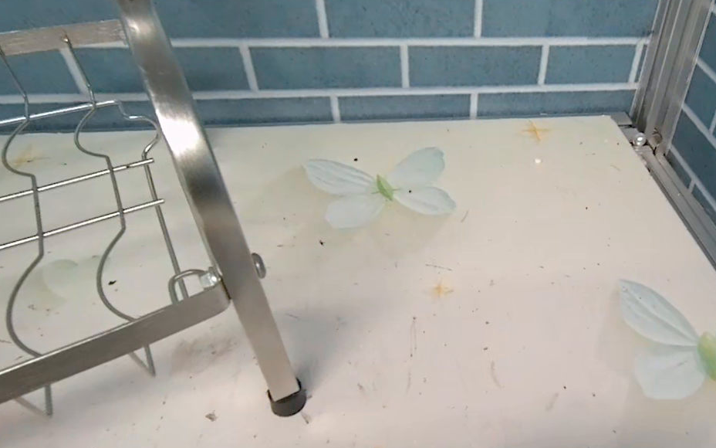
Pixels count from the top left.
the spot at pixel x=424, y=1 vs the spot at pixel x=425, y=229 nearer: spot at pixel x=425, y=229
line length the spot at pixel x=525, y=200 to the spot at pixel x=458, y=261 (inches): 3.2
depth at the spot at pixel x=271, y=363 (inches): 9.5
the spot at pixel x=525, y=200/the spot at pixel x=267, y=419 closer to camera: spot at pixel x=267, y=419
